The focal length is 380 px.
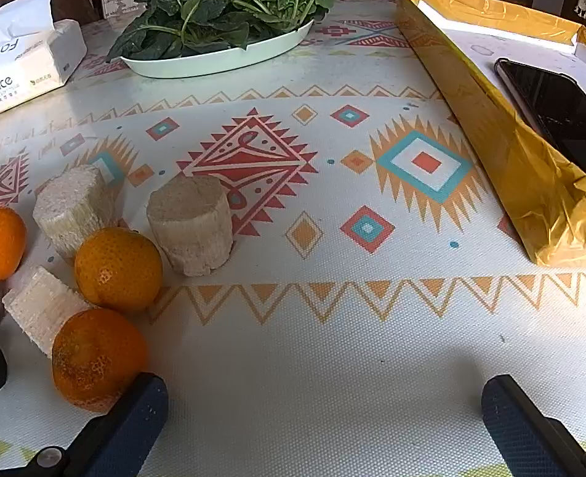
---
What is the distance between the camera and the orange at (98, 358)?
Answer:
The orange at (98, 358) lies at roughly 3.7 in from the camera.
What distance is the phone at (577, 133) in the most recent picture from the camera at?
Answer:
The camera is separated from the phone at (577, 133) in the most recent picture by 6.9 in.
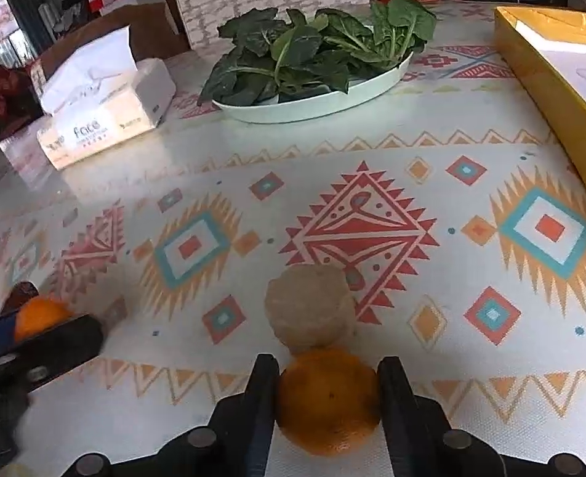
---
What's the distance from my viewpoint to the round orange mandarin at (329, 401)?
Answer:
The distance from the camera to the round orange mandarin at (329, 401) is 3.8 in.
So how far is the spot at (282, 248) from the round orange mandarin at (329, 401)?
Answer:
Measured point to point, the spot at (282, 248) and the round orange mandarin at (329, 401) are 3.7 in apart.
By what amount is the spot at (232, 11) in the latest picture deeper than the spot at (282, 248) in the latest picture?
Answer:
The difference in camera distance, the spot at (232, 11) in the latest picture minus the spot at (282, 248) in the latest picture, is 19.9 in.
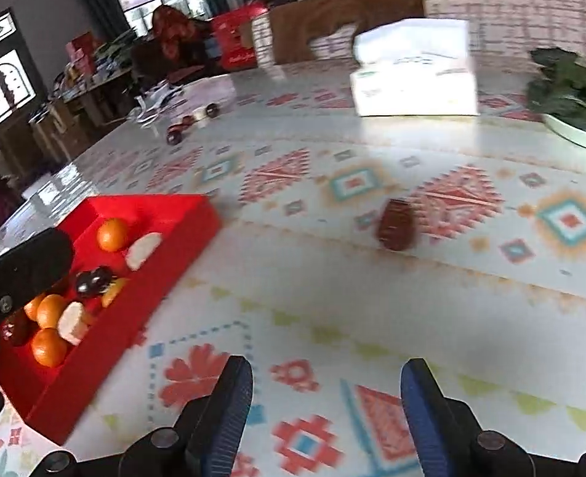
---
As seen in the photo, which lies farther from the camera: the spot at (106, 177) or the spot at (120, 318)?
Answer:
Between the spot at (106, 177) and the spot at (120, 318), the more distant from the lens is the spot at (106, 177).
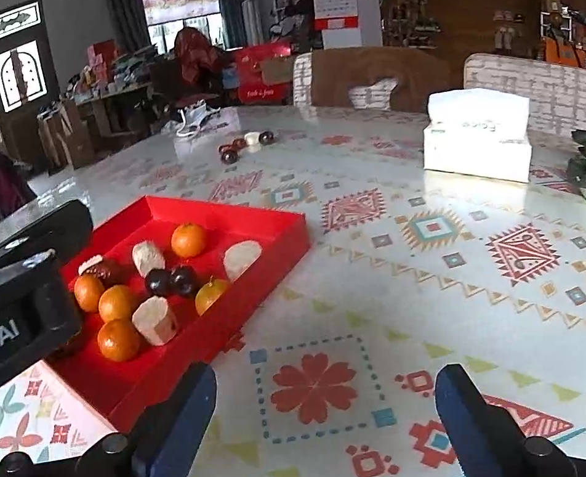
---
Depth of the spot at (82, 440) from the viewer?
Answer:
Looking through the camera, the spot at (82, 440) is about 7.7 in away.
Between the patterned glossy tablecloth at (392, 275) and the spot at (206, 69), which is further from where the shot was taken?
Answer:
In this photo, of the spot at (206, 69) and the patterned glossy tablecloth at (392, 275), the more distant one is the spot at (206, 69).
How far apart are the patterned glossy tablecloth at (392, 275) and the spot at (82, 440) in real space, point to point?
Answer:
The Euclidean distance from the patterned glossy tablecloth at (392, 275) to the spot at (82, 440) measures 10.3 in.
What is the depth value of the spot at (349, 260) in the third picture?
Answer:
Seen from the camera, the spot at (349, 260) in the third picture lies at a depth of 9.9 in.
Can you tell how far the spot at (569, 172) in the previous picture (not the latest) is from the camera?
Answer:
The spot at (569, 172) in the previous picture (not the latest) has a depth from the camera of 9.8 in.
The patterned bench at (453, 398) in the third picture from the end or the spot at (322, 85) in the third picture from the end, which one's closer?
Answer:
The spot at (322, 85) in the third picture from the end and the patterned bench at (453, 398) in the third picture from the end differ in depth, and the closer of them is the patterned bench at (453, 398) in the third picture from the end.
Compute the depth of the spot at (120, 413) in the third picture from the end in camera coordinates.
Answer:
The spot at (120, 413) in the third picture from the end has a depth from the camera of 5.6 in.
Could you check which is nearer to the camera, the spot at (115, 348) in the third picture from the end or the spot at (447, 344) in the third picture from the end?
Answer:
Of the two, the spot at (115, 348) in the third picture from the end and the spot at (447, 344) in the third picture from the end, the one nearest the camera is the spot at (447, 344) in the third picture from the end.
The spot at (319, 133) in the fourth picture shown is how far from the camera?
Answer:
The image puts the spot at (319, 133) in the fourth picture shown at a depth of 25.8 in.
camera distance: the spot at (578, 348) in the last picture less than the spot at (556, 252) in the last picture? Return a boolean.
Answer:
True
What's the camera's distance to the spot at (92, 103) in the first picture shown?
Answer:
Relative to the camera, the spot at (92, 103) in the first picture shown sits at a depth of 10.1 in.
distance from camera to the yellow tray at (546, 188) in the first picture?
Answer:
The camera sees the yellow tray at (546, 188) in the first picture at a depth of 4.6 in.
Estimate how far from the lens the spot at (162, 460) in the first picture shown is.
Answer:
The estimated depth of the spot at (162, 460) in the first picture shown from the camera is 3.8 in.
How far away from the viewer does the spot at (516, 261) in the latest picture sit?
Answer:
The image puts the spot at (516, 261) in the latest picture at a depth of 11.1 in.
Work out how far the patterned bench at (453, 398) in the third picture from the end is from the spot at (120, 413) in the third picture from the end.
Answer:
A straight line from the patterned bench at (453, 398) in the third picture from the end to the spot at (120, 413) in the third picture from the end would be 5.4 in long.
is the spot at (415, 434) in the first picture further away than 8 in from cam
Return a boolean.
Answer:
False
